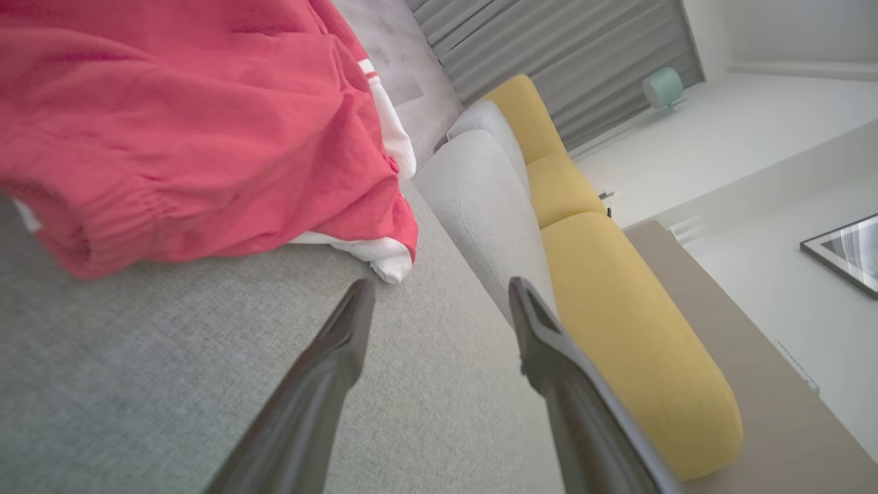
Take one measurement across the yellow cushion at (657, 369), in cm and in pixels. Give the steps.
Real size ≈ 110.7 cm
Edges: (554, 224), (726, 465)
Size in pixels = √((726 − 554)² + (465 − 224)²) = 296 px
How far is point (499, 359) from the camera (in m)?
0.36
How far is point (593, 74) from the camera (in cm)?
312.0
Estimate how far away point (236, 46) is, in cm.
14.9
